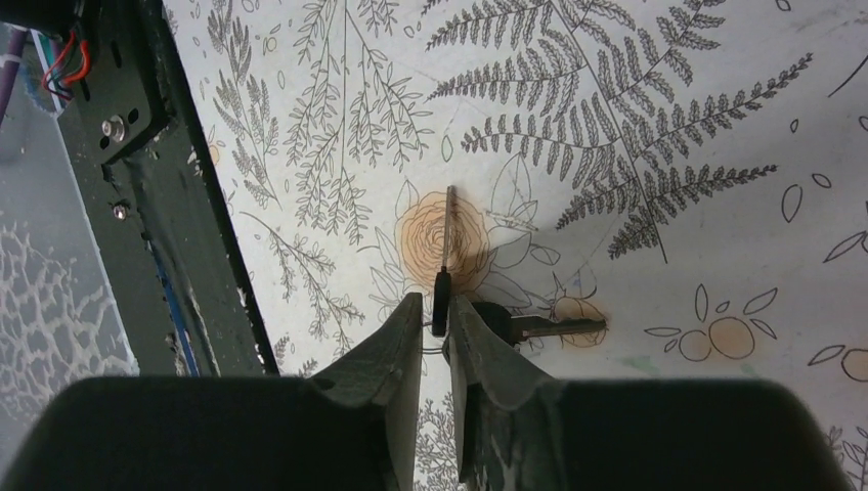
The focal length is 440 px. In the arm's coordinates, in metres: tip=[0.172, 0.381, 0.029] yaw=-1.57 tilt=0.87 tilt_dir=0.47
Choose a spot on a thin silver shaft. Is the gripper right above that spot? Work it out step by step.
Thin silver shaft: at (450, 189)
Going straight down, the gripper lands at: (463, 292)
Error right in the image ≈ -0.005 m
Error up in the image ≈ 0.039 m
Image right, in the arm's axes = (cos(yaw), sin(yaw)) = (cos(-1.57), sin(-1.57)) = (0.001, -1.000)
Image up, in the arm's axes = (-sin(yaw), cos(yaw)) = (1.000, 0.001)
Move = error right * image right + error up * image up = -0.005 * (0.001, -1.000) + 0.039 * (1.000, 0.001) = (0.039, 0.005) m
Goal = tip + move = (0.172, 0.381) + (0.039, 0.005) = (0.211, 0.386) m
Length of the move = sqrt(0.039^2 + 0.005^2) = 0.039 m
Lined up (within 0.02 m)? 0.039 >= 0.02, so no
